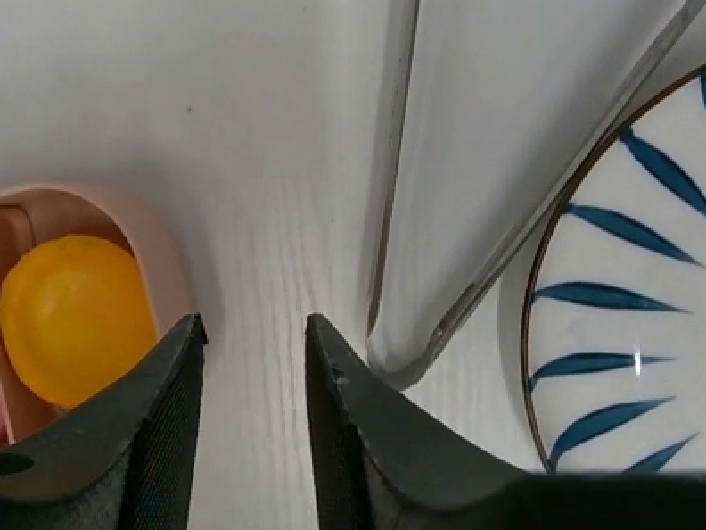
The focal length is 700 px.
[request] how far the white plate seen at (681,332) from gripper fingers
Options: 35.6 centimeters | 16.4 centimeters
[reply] 16.4 centimeters
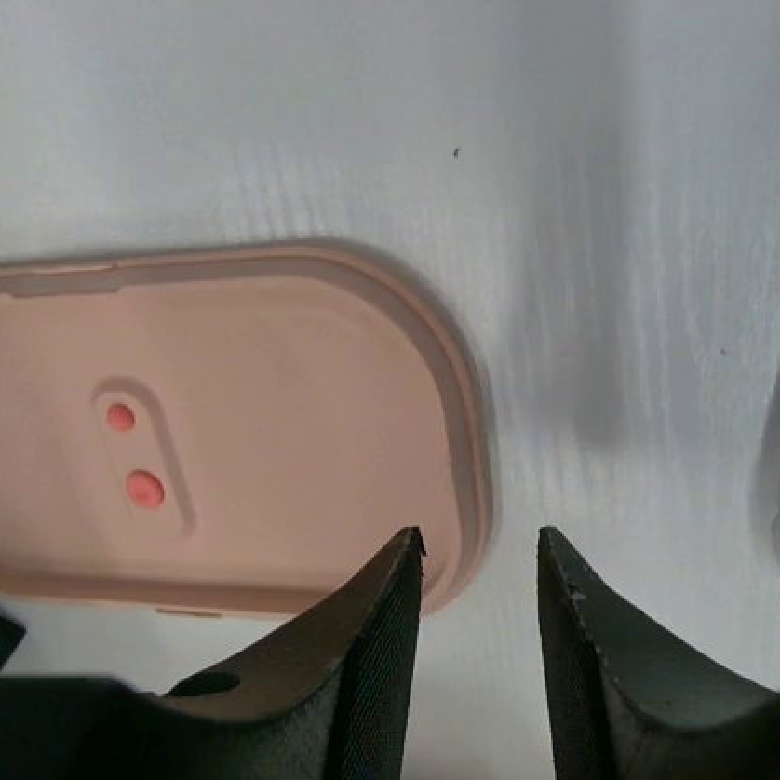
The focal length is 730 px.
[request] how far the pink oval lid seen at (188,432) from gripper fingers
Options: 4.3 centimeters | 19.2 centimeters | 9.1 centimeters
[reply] 9.1 centimeters
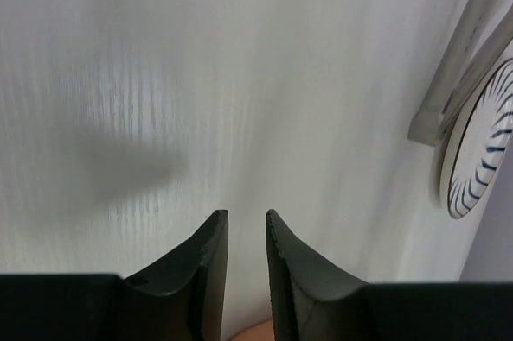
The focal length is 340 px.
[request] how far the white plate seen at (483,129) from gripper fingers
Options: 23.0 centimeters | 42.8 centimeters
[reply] 42.8 centimeters
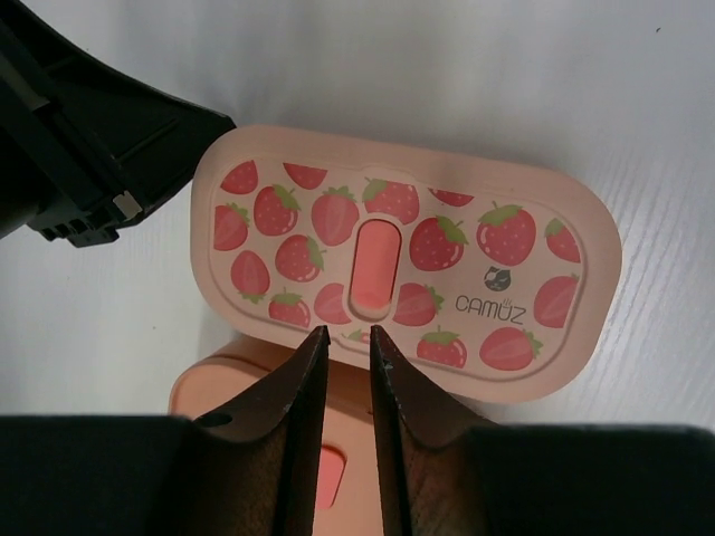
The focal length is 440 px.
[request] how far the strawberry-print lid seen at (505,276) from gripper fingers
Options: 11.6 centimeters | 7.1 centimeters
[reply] 7.1 centimeters
